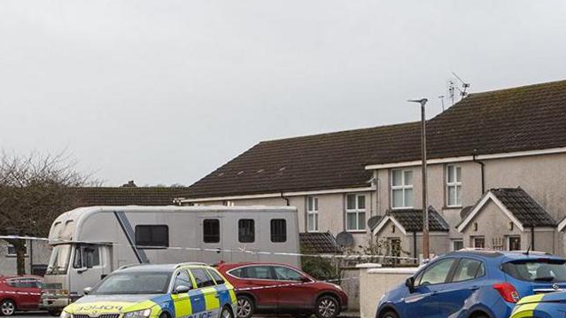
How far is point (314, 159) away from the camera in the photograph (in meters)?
60.5

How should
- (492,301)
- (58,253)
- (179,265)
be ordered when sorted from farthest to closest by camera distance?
(58,253) > (179,265) > (492,301)

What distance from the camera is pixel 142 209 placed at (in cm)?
3916

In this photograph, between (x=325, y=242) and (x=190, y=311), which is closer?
(x=190, y=311)

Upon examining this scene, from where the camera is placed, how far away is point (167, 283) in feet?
78.9

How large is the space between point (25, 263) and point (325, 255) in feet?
78.8

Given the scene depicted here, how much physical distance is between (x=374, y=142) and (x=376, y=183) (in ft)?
18.3

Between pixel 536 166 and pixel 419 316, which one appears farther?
pixel 536 166

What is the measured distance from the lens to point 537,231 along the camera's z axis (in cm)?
4341

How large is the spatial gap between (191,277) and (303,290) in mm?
12059

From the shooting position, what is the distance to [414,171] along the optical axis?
168 ft

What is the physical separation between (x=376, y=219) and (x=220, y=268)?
14.6m

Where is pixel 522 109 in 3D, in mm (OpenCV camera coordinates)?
(8274, -1718, 48922)

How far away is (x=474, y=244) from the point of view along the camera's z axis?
4611 cm

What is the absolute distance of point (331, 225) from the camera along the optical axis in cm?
5617

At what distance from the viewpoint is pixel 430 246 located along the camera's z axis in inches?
1913

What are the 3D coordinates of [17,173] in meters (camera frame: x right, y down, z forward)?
(-11.48, 0.62, 61.80)

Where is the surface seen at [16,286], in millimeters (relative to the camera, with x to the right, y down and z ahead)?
(-8295, 3974, 44418)

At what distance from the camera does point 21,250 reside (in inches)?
2253

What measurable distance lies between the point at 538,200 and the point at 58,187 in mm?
23875

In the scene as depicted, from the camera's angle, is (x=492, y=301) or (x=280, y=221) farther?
(x=280, y=221)

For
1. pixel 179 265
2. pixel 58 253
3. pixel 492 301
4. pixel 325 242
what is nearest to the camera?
pixel 492 301

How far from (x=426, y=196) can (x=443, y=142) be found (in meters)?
4.86
